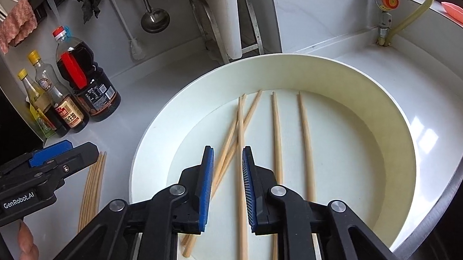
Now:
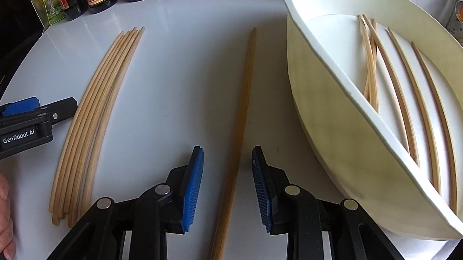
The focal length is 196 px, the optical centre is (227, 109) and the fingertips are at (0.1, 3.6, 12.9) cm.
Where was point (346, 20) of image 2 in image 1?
[225, 109]
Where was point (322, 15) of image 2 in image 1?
[203, 116]
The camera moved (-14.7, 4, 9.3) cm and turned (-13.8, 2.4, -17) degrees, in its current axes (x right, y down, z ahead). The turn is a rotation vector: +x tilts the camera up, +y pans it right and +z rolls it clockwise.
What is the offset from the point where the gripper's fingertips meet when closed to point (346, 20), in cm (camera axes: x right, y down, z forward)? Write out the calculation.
Match in image 1: (225, 109)
Lens distortion: too large to triangulate
Estimated depth ~ 18.7 cm
Right of the camera ~ 14.4 cm
Down from the camera ~ -10.8 cm
Offset = (right, down, depth) - fingertips = (14.4, -10.8, 18.7) - (0.1, 3.6, 12.9) = (14.3, -14.4, 5.8) cm
Between the fingers? no
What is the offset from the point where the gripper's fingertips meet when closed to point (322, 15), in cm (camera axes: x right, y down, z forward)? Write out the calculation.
Match in image 1: (203, 116)
Lens distortion: too large to triangulate
Estimated depth ~ 18.8 cm
Right of the camera ~ 11.0 cm
Down from the camera ~ -10.9 cm
Offset = (right, down, depth) - fingertips = (11.0, -10.9, 18.8) - (0.1, 3.6, 12.9) = (10.9, -14.5, 5.9) cm
Between the fingers? no
